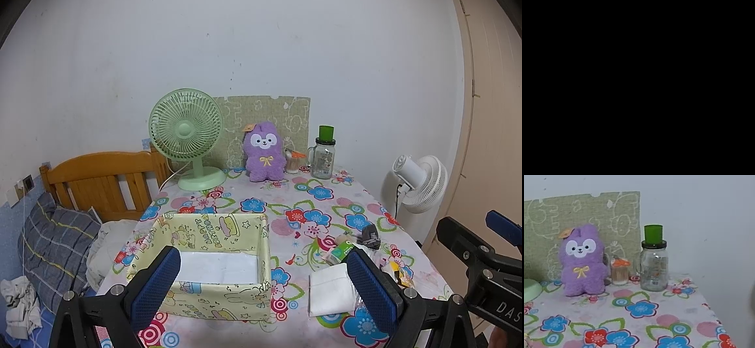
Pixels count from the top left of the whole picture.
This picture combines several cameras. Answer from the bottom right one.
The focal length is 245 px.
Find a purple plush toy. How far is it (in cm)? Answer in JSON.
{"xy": [582, 262], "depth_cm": 69.4}
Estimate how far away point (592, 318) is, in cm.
58.9
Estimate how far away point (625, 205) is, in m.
0.751
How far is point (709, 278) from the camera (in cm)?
87.1
